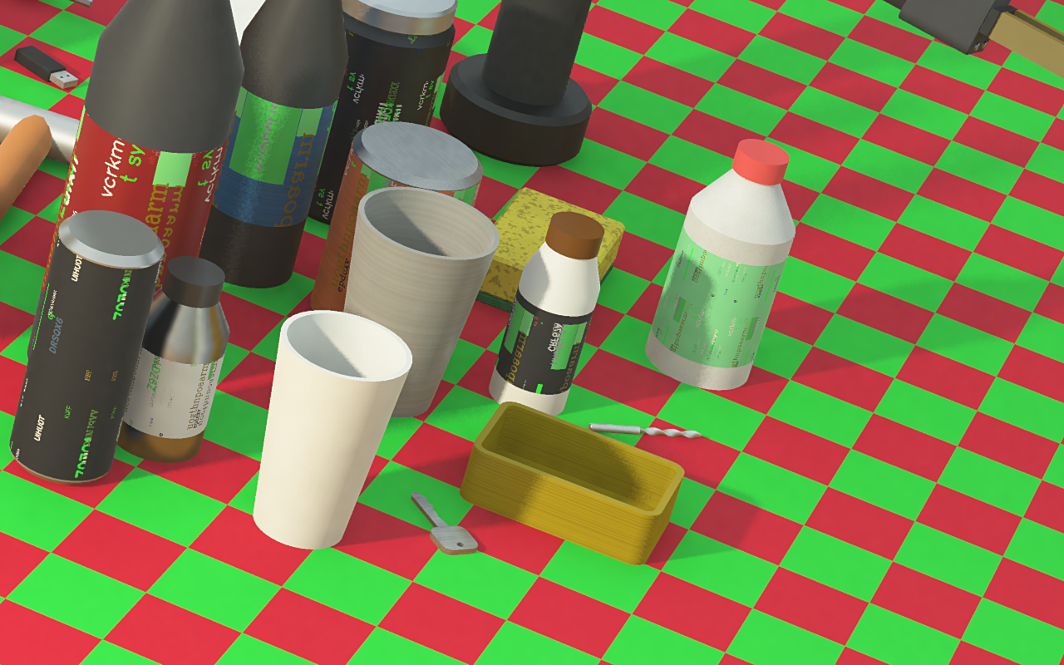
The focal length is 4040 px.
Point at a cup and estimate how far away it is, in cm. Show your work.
Location: (325, 423)
Edges: (270, 536), (358, 316)
Span in pixels = √((358 − 270)² + (536 − 316)²) = 237 px
Physical span ≈ 12.0 cm
Distance from the camera = focal length × physical span / span in pixels = 4040 × 12.0 / 237 = 204.6 cm
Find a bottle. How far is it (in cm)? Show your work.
Location: (177, 364)
Edges: (155, 460), (205, 260)
Span in pixels = √((205 − 155)² + (460 − 260)²) = 206 px
Physical span ≈ 10.8 cm
Distance from the camera = focal length × physical span / span in pixels = 4040 × 10.8 / 206 = 211.8 cm
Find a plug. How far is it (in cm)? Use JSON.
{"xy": [44, 66], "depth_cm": 242.3}
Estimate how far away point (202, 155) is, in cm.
205.8
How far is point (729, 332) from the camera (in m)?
2.284
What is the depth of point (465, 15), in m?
2.672
